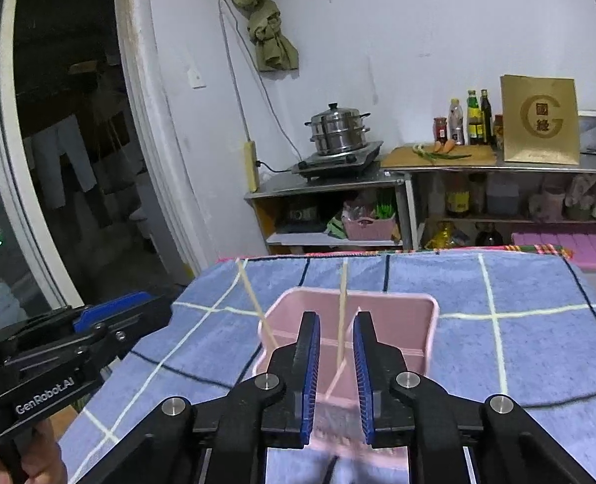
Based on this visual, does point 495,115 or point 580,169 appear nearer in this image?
point 580,169

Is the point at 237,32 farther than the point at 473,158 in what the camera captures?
Yes

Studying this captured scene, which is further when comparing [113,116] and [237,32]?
[113,116]

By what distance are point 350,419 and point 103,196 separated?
3.582 meters

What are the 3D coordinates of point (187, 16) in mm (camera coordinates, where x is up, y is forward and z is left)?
(984, 1003, 523)

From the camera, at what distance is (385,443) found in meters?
0.062

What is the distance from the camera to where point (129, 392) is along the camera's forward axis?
15.55 inches

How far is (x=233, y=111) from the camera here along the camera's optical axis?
4.302ft

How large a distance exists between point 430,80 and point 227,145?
3.291ft

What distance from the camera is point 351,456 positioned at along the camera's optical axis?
9.46 inches

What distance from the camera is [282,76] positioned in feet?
5.102

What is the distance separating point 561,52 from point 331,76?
1199 millimetres

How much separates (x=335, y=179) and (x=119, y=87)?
8.087 feet

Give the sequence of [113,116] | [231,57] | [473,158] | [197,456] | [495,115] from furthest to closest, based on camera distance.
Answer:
[113,116]
[231,57]
[495,115]
[473,158]
[197,456]

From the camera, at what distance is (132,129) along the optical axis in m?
2.482

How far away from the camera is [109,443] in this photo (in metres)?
0.302

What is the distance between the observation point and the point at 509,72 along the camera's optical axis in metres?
0.984

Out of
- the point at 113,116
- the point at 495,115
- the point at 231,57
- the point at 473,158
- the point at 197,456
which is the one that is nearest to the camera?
the point at 197,456

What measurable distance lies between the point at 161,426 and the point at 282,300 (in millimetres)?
231

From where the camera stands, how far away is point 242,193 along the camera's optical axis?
4.599 ft

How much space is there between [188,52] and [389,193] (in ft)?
3.459

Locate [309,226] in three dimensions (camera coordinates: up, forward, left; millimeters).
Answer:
(76, 1465, -54)

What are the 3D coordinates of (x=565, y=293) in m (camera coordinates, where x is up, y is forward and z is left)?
(-0.076, 0.316, -0.390)
